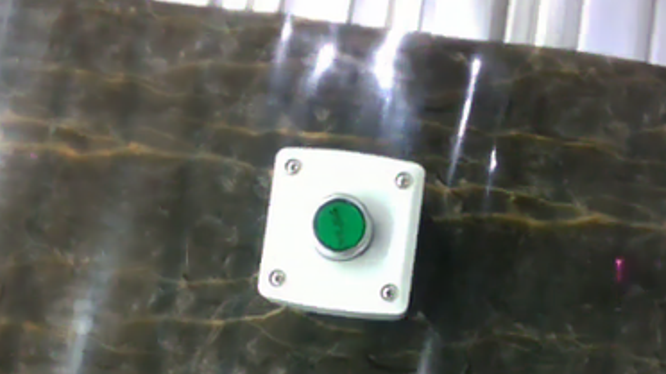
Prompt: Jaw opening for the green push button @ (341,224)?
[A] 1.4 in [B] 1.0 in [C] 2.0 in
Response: [B]

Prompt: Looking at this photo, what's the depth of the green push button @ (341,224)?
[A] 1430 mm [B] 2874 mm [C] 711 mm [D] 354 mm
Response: [D]

